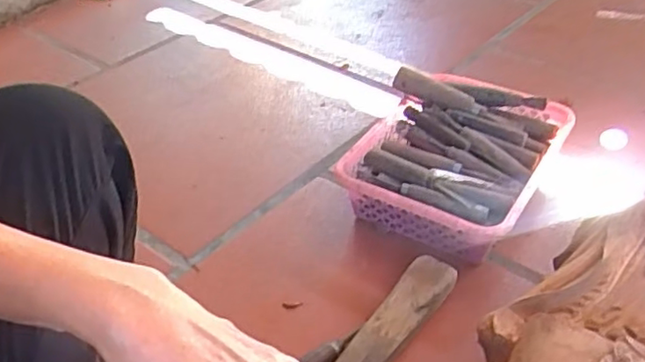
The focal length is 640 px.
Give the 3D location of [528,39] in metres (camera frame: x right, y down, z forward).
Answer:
(0.415, -0.286, 1.298)

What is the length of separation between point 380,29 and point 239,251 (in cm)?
68.6

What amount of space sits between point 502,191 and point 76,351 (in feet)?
1.917

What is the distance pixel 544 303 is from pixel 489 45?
32.35 inches

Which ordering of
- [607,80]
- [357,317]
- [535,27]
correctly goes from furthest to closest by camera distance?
[535,27], [607,80], [357,317]

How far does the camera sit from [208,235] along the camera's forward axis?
2.880ft

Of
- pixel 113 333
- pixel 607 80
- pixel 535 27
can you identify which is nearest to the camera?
pixel 113 333

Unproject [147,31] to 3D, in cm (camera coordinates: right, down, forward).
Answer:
(-36.9, -31.6, 135.8)

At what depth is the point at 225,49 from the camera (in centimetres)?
128.5

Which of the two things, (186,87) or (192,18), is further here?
(192,18)

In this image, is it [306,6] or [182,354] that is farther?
[306,6]

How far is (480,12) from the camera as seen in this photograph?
136.9cm

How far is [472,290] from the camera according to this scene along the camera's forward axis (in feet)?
2.484

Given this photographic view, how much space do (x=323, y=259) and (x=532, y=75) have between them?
613mm

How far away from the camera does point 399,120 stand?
929 mm

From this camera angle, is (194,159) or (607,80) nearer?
(194,159)

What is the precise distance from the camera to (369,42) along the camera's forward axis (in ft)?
4.267

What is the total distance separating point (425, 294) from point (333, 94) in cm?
52.4

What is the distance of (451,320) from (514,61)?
2.238 ft

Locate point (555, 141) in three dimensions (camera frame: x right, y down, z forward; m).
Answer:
(0.330, -0.055, 0.911)

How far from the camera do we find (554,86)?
1.143 metres

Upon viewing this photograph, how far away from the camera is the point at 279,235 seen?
2.835 ft

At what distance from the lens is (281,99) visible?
3.728 feet
